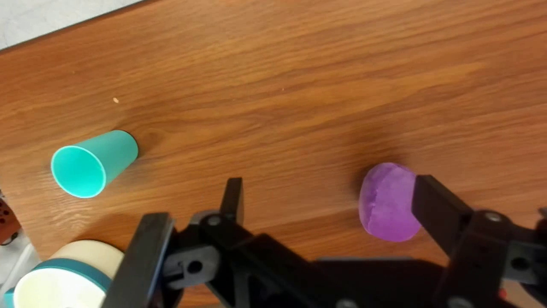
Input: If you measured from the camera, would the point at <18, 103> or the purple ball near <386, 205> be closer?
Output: In the comparison between the point at <18, 103> and the purple ball near <386, 205>, the closer to the camera is the purple ball near <386, 205>.
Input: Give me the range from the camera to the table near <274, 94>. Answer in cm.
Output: The distance between the camera and the table near <274, 94> comes out to 29.5 cm.
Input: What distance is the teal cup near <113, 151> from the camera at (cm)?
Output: The z-distance from the camera to the teal cup near <113, 151> is 28.9 cm.
